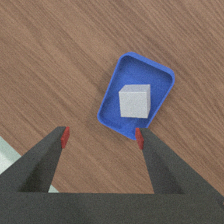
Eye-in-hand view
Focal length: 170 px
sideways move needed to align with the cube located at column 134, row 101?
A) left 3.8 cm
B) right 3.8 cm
B
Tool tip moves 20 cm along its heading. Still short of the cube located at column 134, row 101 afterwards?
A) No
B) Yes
A
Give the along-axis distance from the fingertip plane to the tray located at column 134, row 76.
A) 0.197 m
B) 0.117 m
B
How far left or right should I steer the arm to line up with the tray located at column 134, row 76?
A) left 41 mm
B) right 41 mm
B
